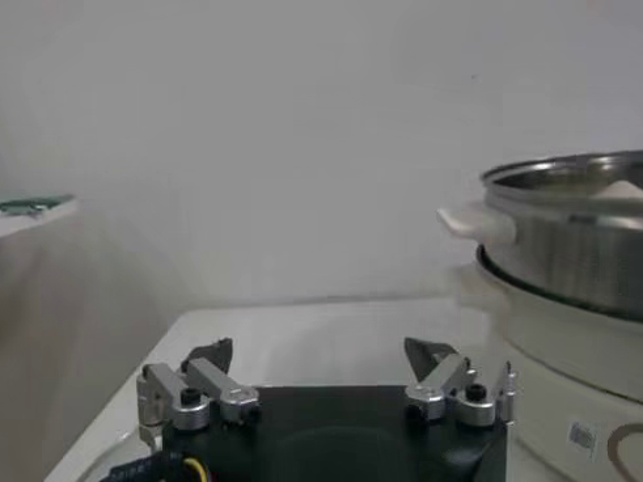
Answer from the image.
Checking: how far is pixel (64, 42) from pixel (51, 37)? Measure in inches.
That's roughly 0.8 in.
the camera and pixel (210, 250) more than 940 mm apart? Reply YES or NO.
NO
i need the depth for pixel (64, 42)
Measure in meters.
0.618 m or so.
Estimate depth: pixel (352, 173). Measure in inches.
25.7 in.
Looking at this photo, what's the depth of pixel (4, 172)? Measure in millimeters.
Around 673 mm.
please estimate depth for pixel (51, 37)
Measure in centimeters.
Its depth is about 61.7 cm.
